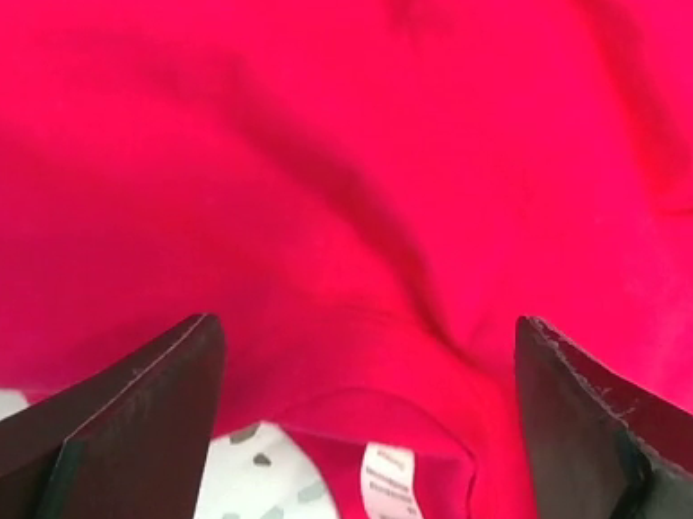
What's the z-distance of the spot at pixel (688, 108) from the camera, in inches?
The depth is 9.0 in.
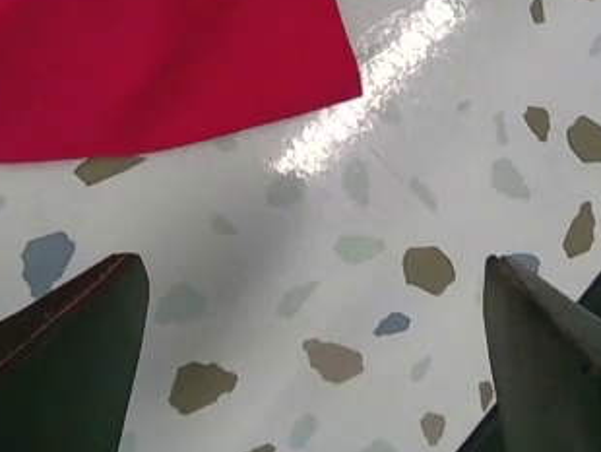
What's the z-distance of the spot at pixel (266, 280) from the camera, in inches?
The depth is 9.0 in.
